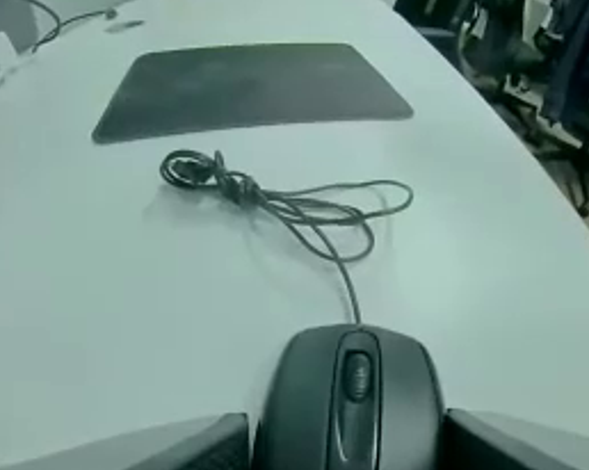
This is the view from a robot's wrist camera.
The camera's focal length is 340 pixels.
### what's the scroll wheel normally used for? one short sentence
It's used to scroll up and down through pages or documents on a screen.

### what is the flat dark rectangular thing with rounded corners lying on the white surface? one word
Mousepad

### Camera-to-point x=85, y=334 range? Round it.
Point x=85, y=334 is at a depth of 14 cm.

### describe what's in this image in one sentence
A dark wired computer mouse sits between the gripper's fingers on a white table, with its bundled cable and a dark mouse pad beyond it.

